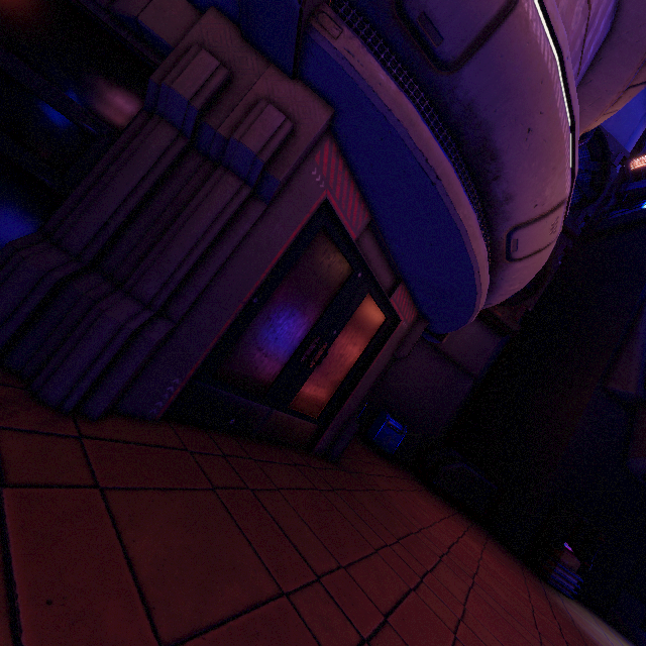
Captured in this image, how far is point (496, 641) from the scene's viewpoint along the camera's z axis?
3258mm

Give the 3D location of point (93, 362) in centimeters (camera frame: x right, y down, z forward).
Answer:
(-155, 27, 217)

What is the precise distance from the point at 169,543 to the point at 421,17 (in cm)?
359

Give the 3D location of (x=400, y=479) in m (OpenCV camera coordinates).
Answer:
(1.95, 3.97, 8.17)

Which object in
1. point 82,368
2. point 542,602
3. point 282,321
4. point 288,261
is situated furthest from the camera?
point 542,602

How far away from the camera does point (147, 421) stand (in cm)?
275

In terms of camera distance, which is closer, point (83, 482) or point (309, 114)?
point (83, 482)

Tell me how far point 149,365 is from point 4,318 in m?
0.91

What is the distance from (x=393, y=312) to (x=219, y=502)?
3695mm

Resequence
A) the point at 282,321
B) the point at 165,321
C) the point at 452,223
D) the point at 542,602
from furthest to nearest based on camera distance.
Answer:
1. the point at 542,602
2. the point at 282,321
3. the point at 452,223
4. the point at 165,321

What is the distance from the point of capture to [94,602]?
4.11ft

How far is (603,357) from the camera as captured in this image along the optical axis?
34.6 ft

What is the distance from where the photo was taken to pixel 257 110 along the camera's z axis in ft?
7.74

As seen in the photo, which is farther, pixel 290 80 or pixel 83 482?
pixel 290 80

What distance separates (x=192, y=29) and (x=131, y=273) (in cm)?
185

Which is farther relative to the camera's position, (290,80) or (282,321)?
(282,321)

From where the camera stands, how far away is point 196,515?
81.8 inches

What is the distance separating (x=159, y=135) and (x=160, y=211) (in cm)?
53

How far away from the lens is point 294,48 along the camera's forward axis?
222 cm

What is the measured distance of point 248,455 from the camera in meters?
3.46

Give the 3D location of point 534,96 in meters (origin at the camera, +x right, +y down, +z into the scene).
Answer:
(1.59, -1.70, 2.43)

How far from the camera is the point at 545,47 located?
7.62 ft

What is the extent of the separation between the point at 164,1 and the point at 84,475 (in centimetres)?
340
